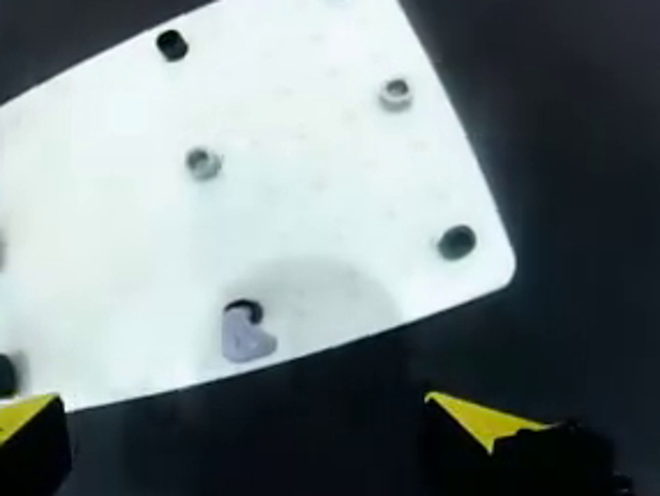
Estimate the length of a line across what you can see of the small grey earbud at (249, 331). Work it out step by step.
True span ≈ 2.2 cm
Edge pixels: (249, 301), (249, 361)
Apparent span = 361 − 301 = 60 px
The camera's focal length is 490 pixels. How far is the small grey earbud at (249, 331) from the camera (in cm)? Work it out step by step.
Distance = focal length × true span / apparent span = 490 × 2.2 / 60 = 18.0 cm
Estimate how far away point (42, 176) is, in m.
0.212
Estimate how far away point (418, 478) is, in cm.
15.4
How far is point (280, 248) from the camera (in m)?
0.178
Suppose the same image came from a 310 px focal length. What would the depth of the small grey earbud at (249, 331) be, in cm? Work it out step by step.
Distance = focal length × true span / apparent span = 310 × 2.2 / 60 = 11.4 cm
